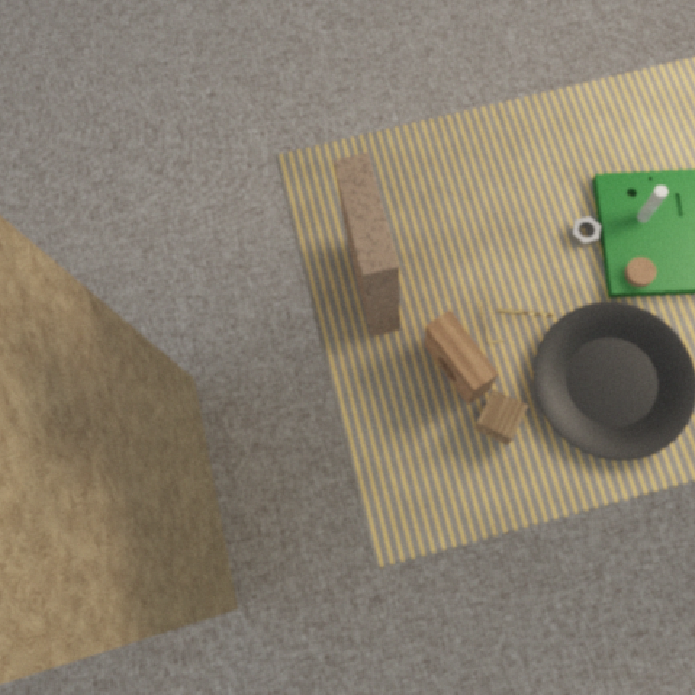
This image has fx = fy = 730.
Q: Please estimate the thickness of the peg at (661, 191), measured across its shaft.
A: 1.5 cm.
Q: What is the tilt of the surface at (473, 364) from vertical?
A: 90 degrees.
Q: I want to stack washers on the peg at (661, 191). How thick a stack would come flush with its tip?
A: 6.7 cm.
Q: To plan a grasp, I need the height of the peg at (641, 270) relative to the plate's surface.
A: 1.2 cm.
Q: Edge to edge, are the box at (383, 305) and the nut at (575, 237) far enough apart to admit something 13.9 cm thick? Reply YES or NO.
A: YES.
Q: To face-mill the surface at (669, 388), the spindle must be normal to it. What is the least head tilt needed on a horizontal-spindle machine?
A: 69 degrees.
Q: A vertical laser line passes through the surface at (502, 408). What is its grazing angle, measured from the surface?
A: 90 degrees.
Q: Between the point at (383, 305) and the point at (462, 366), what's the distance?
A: 10.7 cm.
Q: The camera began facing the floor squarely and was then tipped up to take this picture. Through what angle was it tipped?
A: 17 degrees.
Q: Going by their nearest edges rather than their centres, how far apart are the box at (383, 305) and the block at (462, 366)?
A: 3.4 cm.
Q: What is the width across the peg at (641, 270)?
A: 3.5 cm.
